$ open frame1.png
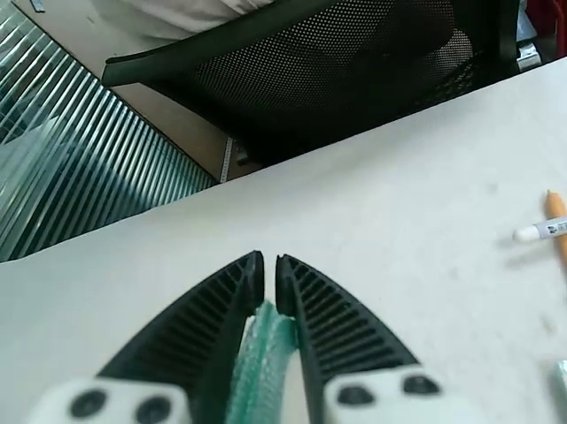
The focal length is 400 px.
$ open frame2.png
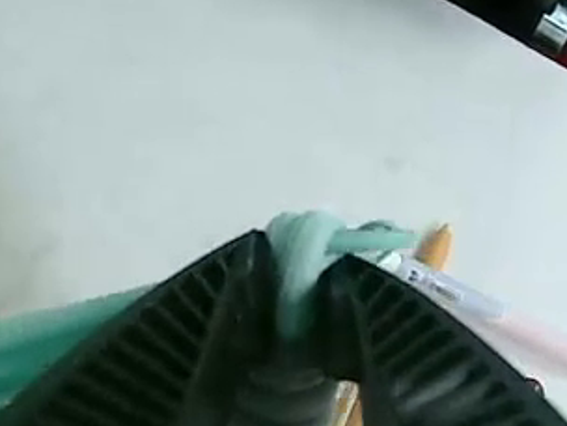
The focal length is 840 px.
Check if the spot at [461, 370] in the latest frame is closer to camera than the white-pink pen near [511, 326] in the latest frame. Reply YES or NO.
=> YES.
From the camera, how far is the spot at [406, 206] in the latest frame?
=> 406 mm.
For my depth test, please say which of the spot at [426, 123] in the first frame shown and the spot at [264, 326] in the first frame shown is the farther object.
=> The spot at [426, 123] in the first frame shown.
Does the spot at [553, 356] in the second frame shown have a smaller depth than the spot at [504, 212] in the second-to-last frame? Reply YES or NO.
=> NO.
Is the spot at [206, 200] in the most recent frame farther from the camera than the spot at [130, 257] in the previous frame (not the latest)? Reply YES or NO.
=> NO.
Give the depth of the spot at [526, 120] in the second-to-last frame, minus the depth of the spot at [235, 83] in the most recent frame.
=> -71 mm.
